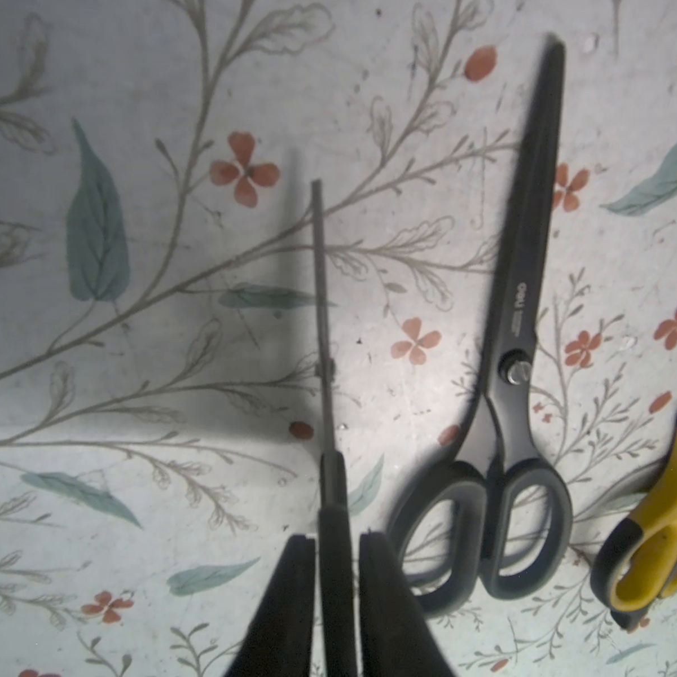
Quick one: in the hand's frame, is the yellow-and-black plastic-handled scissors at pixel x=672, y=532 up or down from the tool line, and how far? Go 46 millimetres down.
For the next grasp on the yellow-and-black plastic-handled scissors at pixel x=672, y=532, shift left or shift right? Right for the yellow-and-black plastic-handled scissors at pixel x=672, y=532.
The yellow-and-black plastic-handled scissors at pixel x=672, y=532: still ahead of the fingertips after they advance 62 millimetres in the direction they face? no
